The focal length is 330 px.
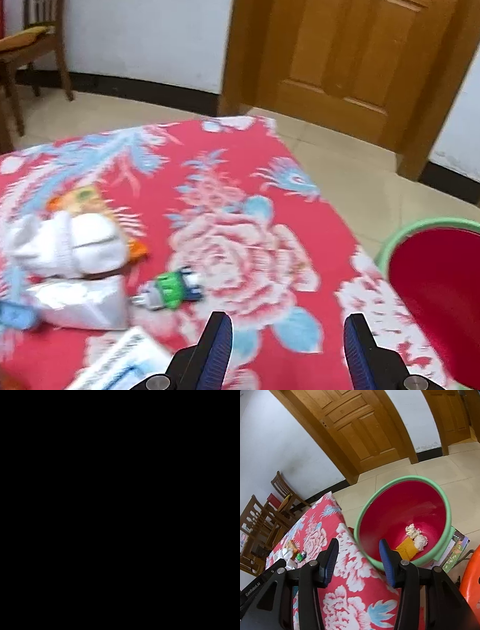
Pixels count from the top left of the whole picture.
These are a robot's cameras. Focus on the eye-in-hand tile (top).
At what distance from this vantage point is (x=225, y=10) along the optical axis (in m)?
1.235

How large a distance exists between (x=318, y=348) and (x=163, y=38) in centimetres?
154.2

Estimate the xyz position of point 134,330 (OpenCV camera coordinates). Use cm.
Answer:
(-6.8, 8.1, 18.4)

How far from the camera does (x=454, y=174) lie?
1.250 meters

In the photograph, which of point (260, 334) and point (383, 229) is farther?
point (383, 229)

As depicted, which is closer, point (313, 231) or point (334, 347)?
point (334, 347)

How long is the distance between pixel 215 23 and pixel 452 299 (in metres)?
1.343

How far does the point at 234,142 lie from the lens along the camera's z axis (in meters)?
0.393

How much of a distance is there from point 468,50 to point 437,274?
1.035m

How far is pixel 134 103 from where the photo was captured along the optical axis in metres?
1.638

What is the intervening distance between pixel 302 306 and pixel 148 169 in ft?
0.688

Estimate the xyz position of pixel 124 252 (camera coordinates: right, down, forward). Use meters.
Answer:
(-0.084, 0.039, 0.223)

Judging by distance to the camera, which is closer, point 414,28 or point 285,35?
point 414,28

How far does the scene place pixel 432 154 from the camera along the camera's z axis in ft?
4.115

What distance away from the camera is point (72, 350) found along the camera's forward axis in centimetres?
18.5

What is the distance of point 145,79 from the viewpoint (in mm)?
1582

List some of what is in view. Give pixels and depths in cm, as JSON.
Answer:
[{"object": "green-labelled small bottle", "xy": [171, 291], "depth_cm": 21.3}, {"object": "bin", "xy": [463, 308], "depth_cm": 38.9}, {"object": "white-and-blue box", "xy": [123, 363], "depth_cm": 16.6}, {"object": "orange packet", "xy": [86, 197], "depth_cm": 26.7}, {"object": "white bag", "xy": [81, 303], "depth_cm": 18.4}]

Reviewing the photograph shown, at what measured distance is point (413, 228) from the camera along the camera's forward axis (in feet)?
1.131
